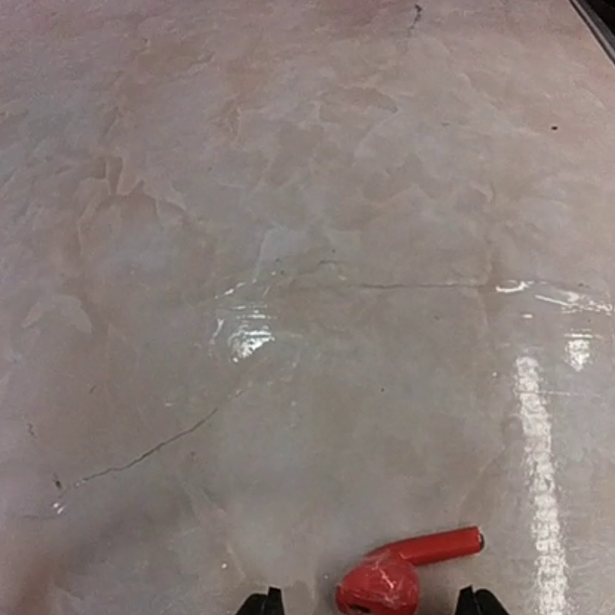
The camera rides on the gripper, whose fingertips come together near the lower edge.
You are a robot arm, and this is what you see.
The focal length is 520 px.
Operator: How far off is the red earbud @ (377, 594) from the fingertips in each gripper direction, in cm?
Robot: 0.1cm right, 0.3cm up, 0.3cm forward
